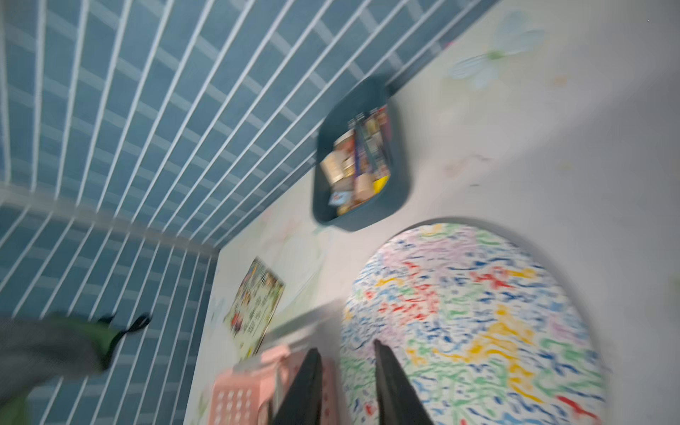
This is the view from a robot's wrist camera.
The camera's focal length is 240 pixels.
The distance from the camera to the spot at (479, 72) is 33.5 cm.
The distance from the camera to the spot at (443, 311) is 24.9 cm.
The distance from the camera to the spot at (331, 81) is 46.2 cm.
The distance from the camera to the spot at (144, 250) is 75.9 cm.
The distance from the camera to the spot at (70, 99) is 43.5 cm.
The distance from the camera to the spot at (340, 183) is 42.1 cm.
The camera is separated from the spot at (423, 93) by 39.9 cm.
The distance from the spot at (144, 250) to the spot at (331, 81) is 76.2 cm.
